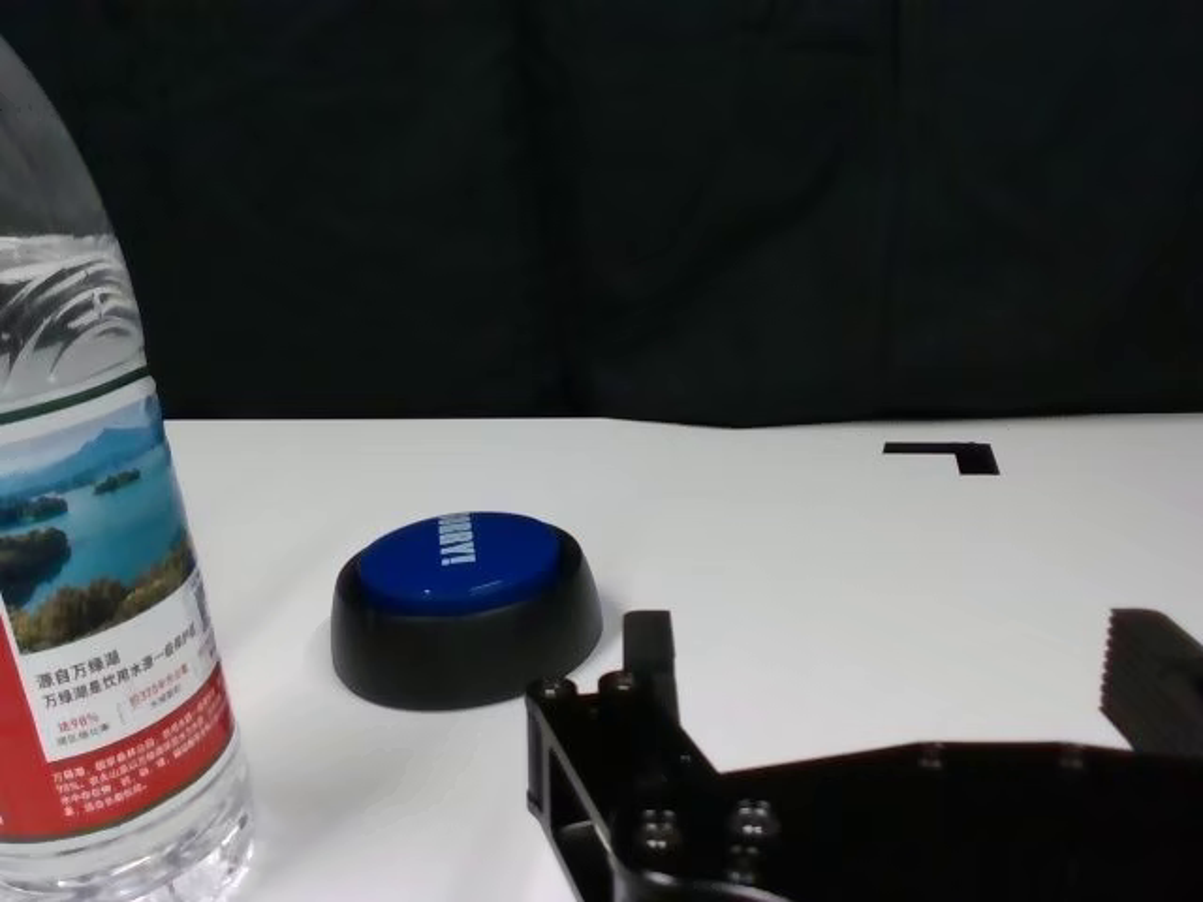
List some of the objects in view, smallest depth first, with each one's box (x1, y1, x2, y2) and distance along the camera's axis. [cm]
- clear plastic water bottle: [0, 41, 252, 902]; 23.8 cm
- blue push button: [357, 513, 560, 616]; 35.0 cm

